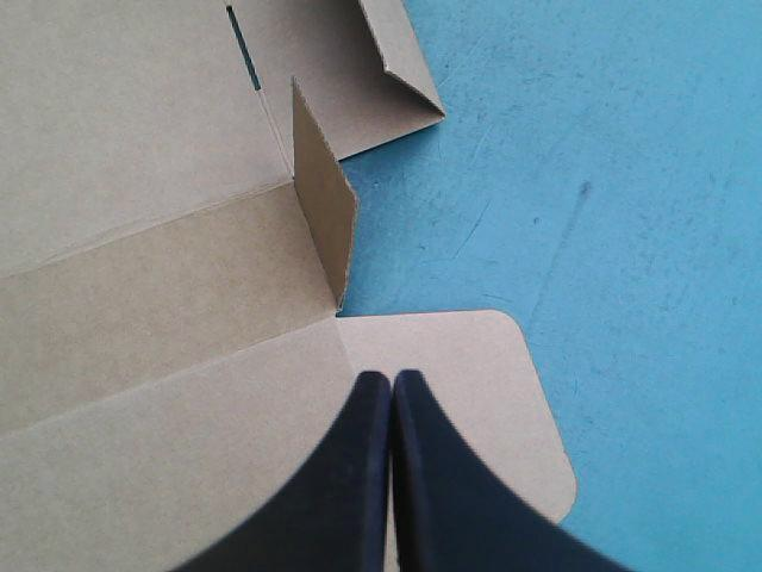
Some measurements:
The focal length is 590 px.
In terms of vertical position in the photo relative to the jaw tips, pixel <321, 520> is further down.
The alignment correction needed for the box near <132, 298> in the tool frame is 15.0 centimeters left and 7.5 centimeters down.
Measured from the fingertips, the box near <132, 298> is 27.6 centimeters away.
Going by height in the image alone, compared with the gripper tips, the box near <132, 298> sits higher.
